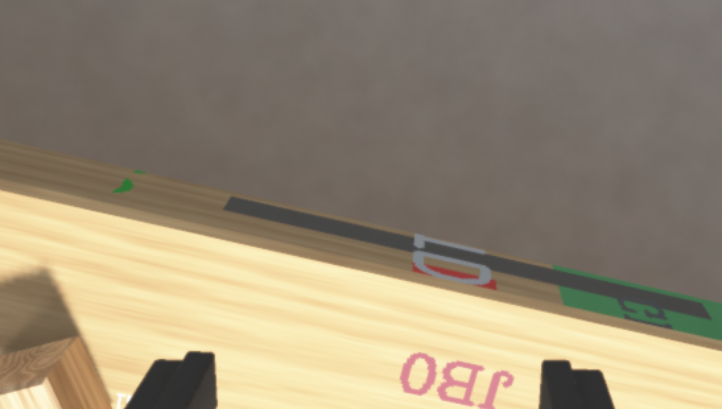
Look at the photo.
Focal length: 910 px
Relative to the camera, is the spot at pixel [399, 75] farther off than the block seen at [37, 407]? yes
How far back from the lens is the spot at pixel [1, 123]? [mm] around 1010 mm
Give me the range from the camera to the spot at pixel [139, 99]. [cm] around 99 cm
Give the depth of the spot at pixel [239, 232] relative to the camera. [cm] around 23 cm
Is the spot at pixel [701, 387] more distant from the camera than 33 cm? no
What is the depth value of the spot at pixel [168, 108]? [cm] around 99 cm
